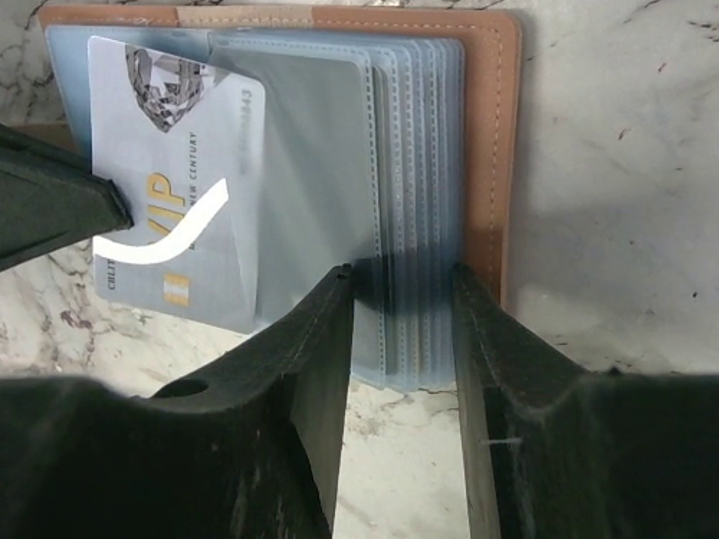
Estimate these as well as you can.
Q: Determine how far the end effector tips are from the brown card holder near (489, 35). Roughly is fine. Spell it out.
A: six centimetres
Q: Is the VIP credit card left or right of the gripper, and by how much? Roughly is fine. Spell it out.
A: left six centimetres
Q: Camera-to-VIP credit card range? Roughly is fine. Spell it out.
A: sixteen centimetres
